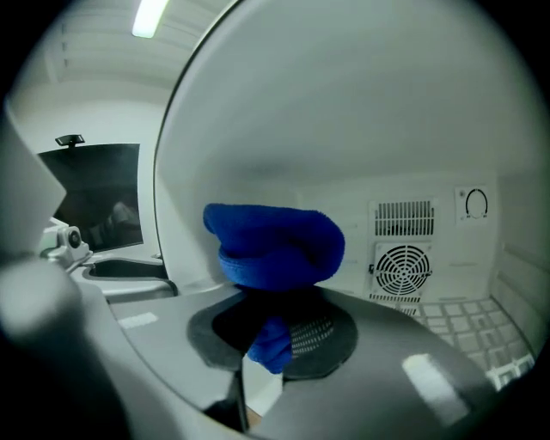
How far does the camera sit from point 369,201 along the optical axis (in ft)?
0.546

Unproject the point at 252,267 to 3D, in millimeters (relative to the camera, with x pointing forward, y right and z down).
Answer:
(78, -16, 32)

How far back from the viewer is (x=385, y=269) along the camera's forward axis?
0.498 feet

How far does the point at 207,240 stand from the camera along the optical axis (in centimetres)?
11.1

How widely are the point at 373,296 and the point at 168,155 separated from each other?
11.96 inches

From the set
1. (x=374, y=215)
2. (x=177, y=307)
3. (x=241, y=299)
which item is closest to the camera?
(x=177, y=307)

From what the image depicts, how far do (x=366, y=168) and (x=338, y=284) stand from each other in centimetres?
19.2

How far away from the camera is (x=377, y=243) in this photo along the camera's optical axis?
163 millimetres

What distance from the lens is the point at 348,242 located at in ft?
0.623

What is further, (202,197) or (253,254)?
(202,197)

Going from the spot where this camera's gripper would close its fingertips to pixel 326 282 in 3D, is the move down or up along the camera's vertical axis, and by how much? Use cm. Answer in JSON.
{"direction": "down", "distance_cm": 6.6}

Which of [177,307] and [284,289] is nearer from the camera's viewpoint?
[177,307]

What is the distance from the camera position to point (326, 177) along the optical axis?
0.582ft

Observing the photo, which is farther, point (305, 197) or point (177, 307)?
point (305, 197)

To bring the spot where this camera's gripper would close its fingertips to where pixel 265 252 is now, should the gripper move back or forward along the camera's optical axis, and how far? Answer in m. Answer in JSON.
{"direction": "back", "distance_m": 0.023}

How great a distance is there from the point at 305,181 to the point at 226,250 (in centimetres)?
15.4

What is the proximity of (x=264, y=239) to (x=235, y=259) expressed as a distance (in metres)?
0.024

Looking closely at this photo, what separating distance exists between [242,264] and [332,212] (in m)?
0.170

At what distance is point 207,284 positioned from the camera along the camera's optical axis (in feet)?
0.354

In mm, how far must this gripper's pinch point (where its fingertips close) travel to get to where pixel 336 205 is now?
153

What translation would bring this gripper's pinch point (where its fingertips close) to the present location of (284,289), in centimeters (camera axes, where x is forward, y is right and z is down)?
(-2.7, 1.1, -0.5)

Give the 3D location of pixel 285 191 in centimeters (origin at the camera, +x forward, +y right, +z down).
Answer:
(20.6, 1.3, -4.2)

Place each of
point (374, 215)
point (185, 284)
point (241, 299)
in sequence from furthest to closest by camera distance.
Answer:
point (374, 215) > point (185, 284) > point (241, 299)

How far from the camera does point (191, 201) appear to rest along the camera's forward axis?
0.326 feet

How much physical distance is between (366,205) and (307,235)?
139 millimetres

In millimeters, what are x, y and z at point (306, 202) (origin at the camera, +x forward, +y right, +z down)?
(226, 51, -26)

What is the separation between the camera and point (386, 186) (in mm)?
150
